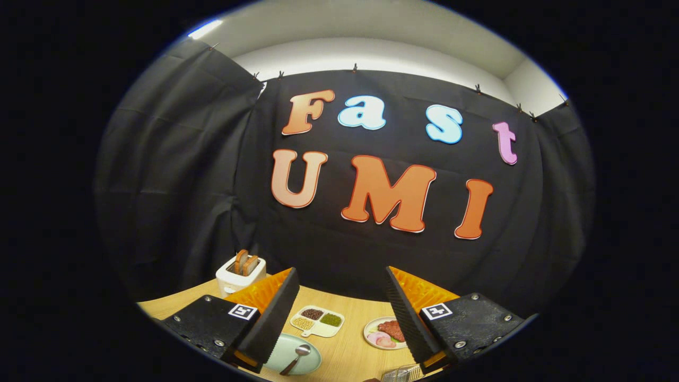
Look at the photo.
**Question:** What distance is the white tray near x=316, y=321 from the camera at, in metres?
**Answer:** roughly 0.439 metres

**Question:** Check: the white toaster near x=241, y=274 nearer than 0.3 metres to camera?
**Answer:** no

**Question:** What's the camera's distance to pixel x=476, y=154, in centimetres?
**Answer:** roughly 59.9 centimetres

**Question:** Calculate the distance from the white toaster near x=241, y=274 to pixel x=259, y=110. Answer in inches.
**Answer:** roughly 40.5 inches

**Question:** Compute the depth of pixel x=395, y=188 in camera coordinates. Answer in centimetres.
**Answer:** roughly 69.2 centimetres

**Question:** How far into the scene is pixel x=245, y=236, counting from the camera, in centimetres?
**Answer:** roughly 90.2 centimetres

